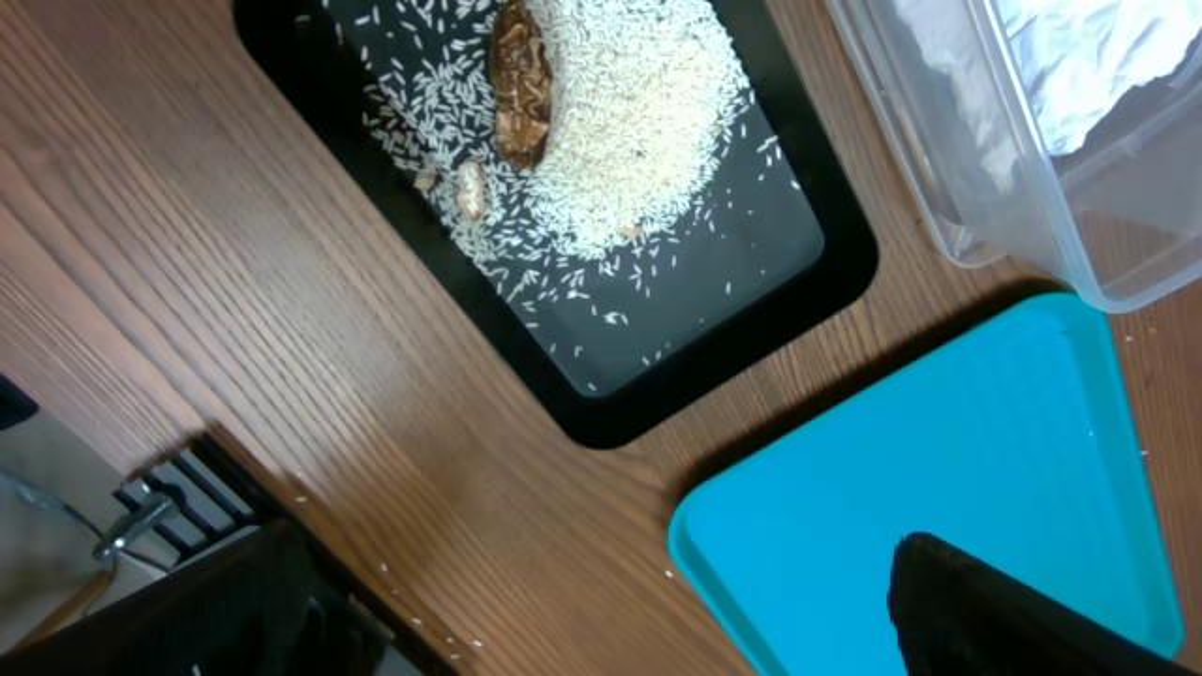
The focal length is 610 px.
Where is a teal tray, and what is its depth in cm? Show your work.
Location: (979, 451)
Endpoints: (690, 578), (1143, 467)
Size in pixels = sqrt((1143 - 690)^2 + (578 - 467)^2) = 466 px
Physical size: about 32.6 cm
Distance from the camera = focal length * physical size / size in pixels = 610 * 32.6 / 466 = 42.7 cm
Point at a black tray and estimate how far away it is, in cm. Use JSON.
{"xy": [611, 393], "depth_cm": 35.7}
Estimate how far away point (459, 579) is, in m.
0.402
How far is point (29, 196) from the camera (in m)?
0.282
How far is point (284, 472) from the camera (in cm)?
35.5
